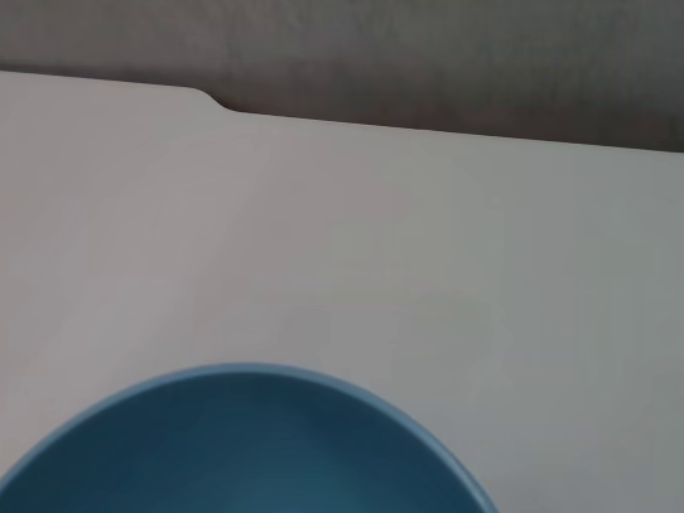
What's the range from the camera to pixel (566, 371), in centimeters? I'd estimate 37.4 centimeters.
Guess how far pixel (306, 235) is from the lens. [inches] It's 19.0 inches away.
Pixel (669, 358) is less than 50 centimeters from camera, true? yes
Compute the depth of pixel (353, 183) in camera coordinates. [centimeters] It's about 51.4 centimeters away.
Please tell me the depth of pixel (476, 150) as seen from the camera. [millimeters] Estimated at 516 millimeters.
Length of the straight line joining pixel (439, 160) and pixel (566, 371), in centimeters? About 19.0 centimeters, straight-line.
